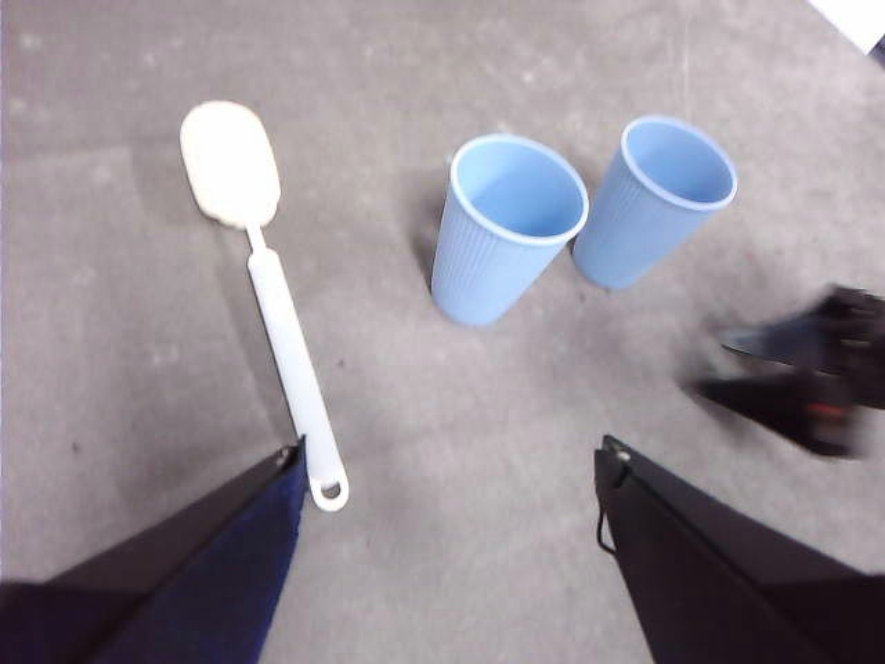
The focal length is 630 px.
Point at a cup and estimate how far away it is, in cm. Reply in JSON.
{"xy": [517, 204], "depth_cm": 42.2}
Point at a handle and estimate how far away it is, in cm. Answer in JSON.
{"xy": [309, 414], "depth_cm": 35.7}
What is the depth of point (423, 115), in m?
0.550
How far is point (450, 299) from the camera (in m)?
0.418
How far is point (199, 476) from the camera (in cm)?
33.3
